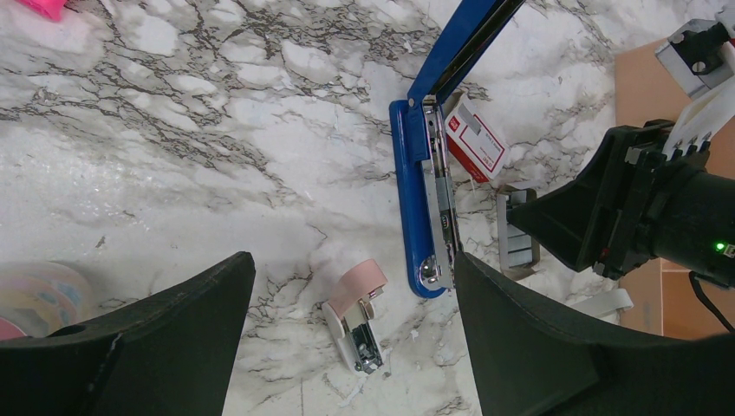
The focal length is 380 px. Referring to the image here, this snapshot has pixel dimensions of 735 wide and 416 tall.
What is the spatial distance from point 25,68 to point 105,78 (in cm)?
3.2

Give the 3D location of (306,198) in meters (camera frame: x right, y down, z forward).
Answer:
(-0.043, -0.010, 0.250)

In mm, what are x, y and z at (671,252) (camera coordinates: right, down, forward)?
(178, 24, 220)

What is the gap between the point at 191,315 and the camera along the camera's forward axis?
0.096 m

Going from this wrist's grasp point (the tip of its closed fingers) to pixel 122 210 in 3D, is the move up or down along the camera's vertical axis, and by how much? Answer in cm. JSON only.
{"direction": "up", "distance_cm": 2.0}

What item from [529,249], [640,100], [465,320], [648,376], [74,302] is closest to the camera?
[648,376]

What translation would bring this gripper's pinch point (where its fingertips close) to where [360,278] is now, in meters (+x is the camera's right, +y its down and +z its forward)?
(0.001, 0.016, 0.047)

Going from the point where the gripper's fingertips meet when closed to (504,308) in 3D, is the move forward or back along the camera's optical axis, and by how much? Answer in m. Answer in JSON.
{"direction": "back", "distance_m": 0.054}

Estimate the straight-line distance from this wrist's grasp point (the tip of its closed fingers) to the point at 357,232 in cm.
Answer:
12.0

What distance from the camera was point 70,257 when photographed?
0.190 meters

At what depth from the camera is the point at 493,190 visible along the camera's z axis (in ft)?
1.094

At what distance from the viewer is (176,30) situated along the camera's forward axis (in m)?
0.213

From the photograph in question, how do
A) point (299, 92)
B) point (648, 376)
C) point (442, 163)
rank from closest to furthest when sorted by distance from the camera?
1. point (648, 376)
2. point (299, 92)
3. point (442, 163)

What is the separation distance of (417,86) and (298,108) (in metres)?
0.082

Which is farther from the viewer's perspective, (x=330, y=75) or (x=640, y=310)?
(x=640, y=310)

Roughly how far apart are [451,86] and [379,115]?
0.056m

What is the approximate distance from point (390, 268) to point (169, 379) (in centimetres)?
20.6

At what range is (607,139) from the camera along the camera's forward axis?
0.753ft

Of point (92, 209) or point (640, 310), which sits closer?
point (92, 209)

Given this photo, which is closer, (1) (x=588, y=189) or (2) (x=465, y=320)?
(2) (x=465, y=320)

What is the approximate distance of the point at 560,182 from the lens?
1.239 ft

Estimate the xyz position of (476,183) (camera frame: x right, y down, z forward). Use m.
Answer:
(0.090, -0.025, 0.323)

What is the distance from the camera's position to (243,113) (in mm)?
231

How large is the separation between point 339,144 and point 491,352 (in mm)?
188

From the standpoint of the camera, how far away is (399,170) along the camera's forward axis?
281 mm

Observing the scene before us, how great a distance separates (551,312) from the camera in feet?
0.280

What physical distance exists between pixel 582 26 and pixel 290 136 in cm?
34.6
